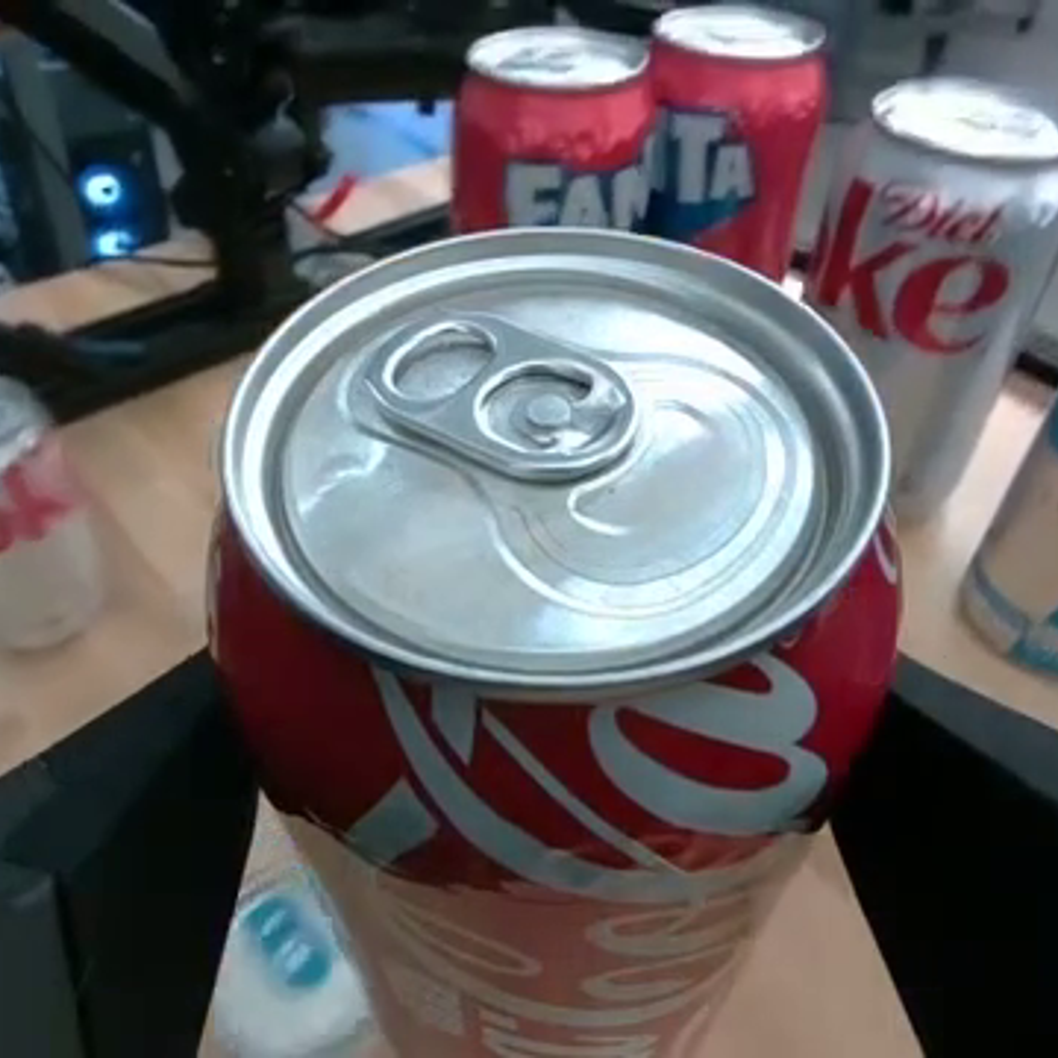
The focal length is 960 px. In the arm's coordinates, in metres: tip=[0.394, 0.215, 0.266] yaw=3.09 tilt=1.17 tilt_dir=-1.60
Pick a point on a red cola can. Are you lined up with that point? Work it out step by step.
Red cola can: pixel (562, 592)
Where the gripper would land, going straight down: (568, 689)
Error right in the image ≈ -0.002 m
Error up in the image ≈ -0.016 m (as if seen from straight overhead; perspective puts the point's pixel above the landing spot)
Image right, in the arm's axes = (cos(yaw), sin(yaw)) = (cos(3.09), sin(3.09)) = (-0.999, 0.052)
Image up, in the arm's axes = (-sin(yaw), cos(yaw)) = (-0.052, -0.999)
Move = error right * image right + error up * image up = -0.002 * (-0.999, 0.052) + (-0.016) * (-0.052, -0.999) = (0.003, 0.016) m
New position = tip + move = (0.394, 0.215) + (0.003, 0.016) = (0.397, 0.231) m
Distance to move = sqrt(0.003^2 + 0.016^2) = 0.016 m
Lined up (within 0.02 m)? 0.016 < 0.02, so yes
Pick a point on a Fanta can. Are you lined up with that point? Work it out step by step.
Fanta can: pixel (548, 133)
Where the gripper would land, going straight down: (568, 689)
Error right in the image ≈ 0.009 m (as if seen from straight overhead; perspective puts the point's pixel left of the landing spot)
Error up in the image ≈ 0.215 m
Image right, in the arm's axes = (cos(yaw), sin(yaw)) = (cos(3.09), sin(3.09)) = (-0.999, 0.052)
Image up, in the arm's axes = (-sin(yaw), cos(yaw)) = (-0.052, -0.999)
Move = error right * image right + error up * image up = 0.009 * (-0.999, 0.052) + 0.215 * (-0.052, -0.999) = (-0.020, -0.214) m
New position = tip + move = (0.394, 0.215) + (-0.020, -0.214) = (0.374, 0.001) m
Distance to move = sqrt((-0.020)^2 + (-0.214)^2) = 0.215 m
Lined up (within 0.02 m)? 0.215 >= 0.02, so no
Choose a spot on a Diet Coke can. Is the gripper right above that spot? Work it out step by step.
Diet Coke can: pixel (950, 268)
Where the gripper would land, going straight down: (568, 689)
Error right in the image ≈ 0.113 m
Error up in the image ≈ 0.163 m
Image right, in the arm's axes = (cos(yaw), sin(yaw)) = (cos(3.09), sin(3.09)) = (-0.999, 0.052)
Image up, in the arm's axes = (-sin(yaw), cos(yaw)) = (-0.052, -0.999)
Move = error right * image right + error up * image up = 0.113 * (-0.999, 0.052) + 0.163 * (-0.052, -0.999) = (-0.121, -0.157) m
New position = tip + move = (0.394, 0.215) + (-0.121, -0.157) = (0.273, 0.058) m
Distance to move = sqrt((-0.121)^2 + (-0.157)^2) = 0.198 m
Lined up (within 0.02 m)? 0.198 >= 0.02, so no
